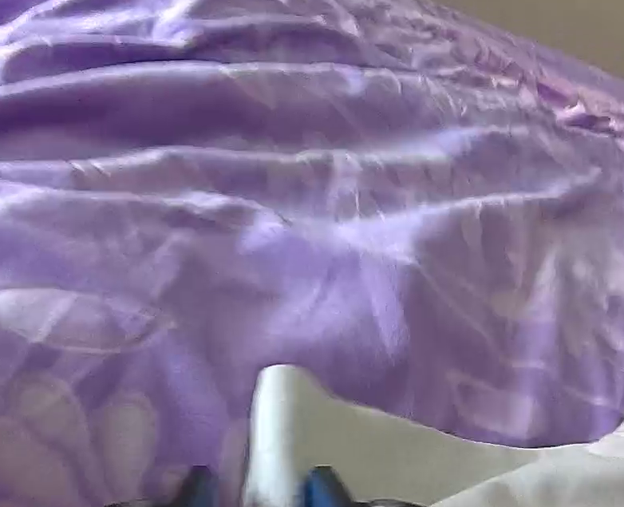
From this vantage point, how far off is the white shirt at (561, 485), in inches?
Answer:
It's roughly 7.0 in from the lens.
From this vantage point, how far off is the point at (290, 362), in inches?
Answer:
It's roughly 8.0 in from the lens.
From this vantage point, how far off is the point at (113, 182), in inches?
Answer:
It's roughly 9.6 in from the lens.
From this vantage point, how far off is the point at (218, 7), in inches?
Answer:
It's roughly 16.5 in from the lens.
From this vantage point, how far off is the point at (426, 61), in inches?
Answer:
It's roughly 23.5 in from the lens.
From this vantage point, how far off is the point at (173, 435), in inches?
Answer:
It's roughly 6.5 in from the lens.
